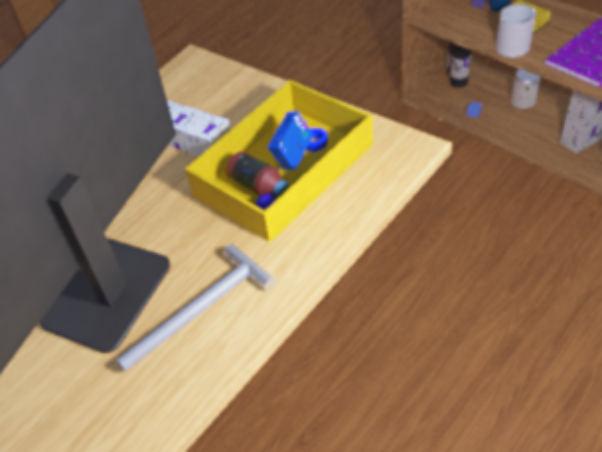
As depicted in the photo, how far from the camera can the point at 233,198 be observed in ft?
4.299

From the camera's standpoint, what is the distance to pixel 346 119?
1.461 metres

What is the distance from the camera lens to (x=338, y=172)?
4.626ft

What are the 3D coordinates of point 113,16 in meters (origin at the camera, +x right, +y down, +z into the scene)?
(-0.284, -0.318, 1.107)

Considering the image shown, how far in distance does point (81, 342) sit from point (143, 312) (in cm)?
11.6

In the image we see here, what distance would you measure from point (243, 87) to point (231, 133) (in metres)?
0.237

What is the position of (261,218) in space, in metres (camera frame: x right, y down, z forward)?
(-0.070, -0.014, 1.289)

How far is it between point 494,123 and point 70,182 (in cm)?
173.3

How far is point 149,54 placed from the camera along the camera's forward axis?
122.1cm

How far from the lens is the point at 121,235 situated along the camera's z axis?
137.0 centimetres

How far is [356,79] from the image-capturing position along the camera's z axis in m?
2.721

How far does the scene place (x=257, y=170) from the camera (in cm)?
136.5

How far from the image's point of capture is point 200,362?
117.4 centimetres

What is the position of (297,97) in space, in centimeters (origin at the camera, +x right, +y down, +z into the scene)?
(-1.1, -25.8, 151.8)

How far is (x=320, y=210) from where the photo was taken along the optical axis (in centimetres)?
137.0
